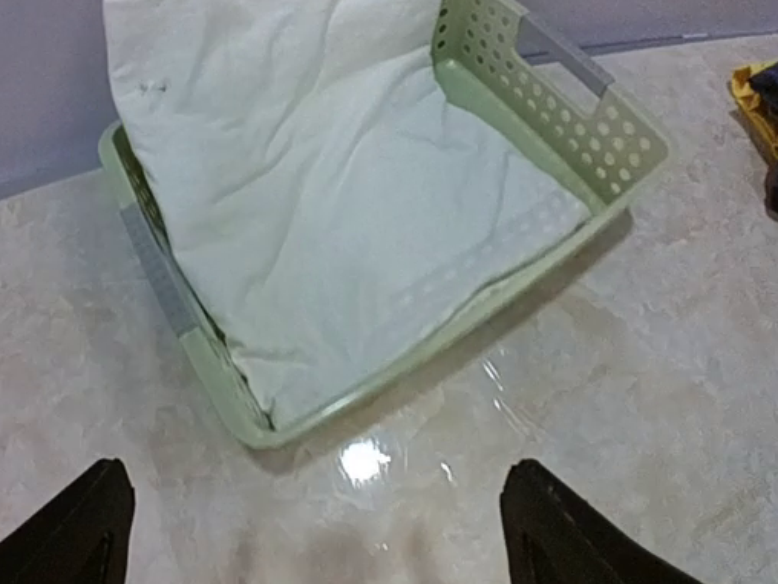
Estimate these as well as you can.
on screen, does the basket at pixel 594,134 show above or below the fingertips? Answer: above
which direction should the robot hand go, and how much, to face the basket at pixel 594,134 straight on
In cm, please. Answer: 18.6cm right / 1.2cm up
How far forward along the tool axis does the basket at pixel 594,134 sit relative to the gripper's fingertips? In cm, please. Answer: 24.7cm
